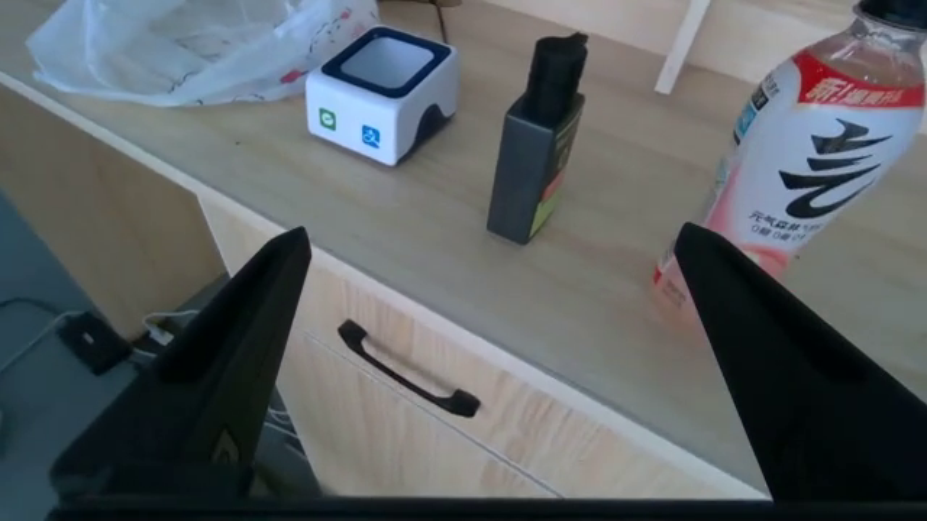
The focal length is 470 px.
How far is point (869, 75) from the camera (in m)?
0.188
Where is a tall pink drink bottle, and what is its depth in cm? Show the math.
Position in the image: (811, 159)
Edge pixels: (772, 72), (878, 178)
Size in pixels = sqrt((878 - 772)^2 + (178 - 72)^2) = 150 px
True size ≈ 6.6 cm
Depth = focal length * true size / size in pixels = 470 * 6.6 / 150 = 20.7 cm
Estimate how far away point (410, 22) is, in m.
0.624
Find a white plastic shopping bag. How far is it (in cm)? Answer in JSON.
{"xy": [189, 51], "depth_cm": 50.6}
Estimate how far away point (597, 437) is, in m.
0.304
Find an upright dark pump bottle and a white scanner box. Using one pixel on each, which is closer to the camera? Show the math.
Upright dark pump bottle: pixel (539, 145), depth ≈ 28.7 cm
White scanner box: pixel (380, 94), depth ≈ 37.7 cm
Comparison: 28.7 < 37.7
Closer to the camera: upright dark pump bottle
